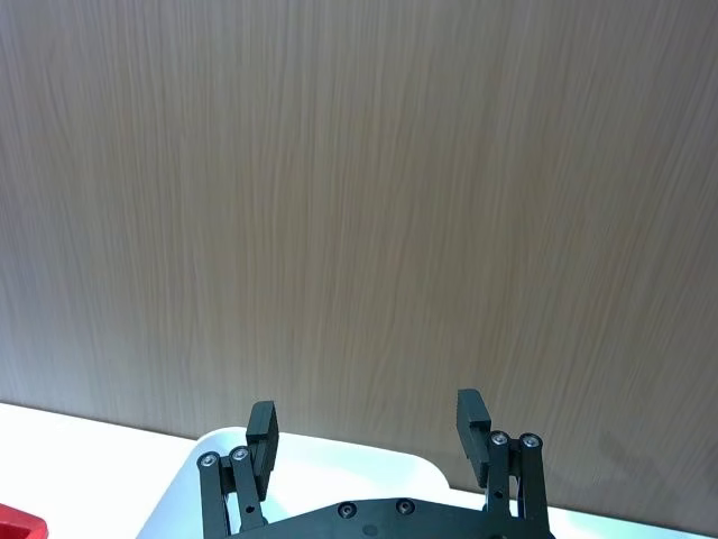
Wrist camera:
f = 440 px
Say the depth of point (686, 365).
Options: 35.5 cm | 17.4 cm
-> 35.5 cm
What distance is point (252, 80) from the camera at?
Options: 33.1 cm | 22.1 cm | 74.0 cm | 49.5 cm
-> 33.1 cm
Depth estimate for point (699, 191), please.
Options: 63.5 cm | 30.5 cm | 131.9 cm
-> 30.5 cm
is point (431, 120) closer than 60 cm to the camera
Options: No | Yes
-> Yes
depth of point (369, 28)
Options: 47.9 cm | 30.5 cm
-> 30.5 cm
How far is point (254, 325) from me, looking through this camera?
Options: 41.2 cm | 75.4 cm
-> 41.2 cm
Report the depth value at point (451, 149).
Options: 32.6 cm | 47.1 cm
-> 32.6 cm
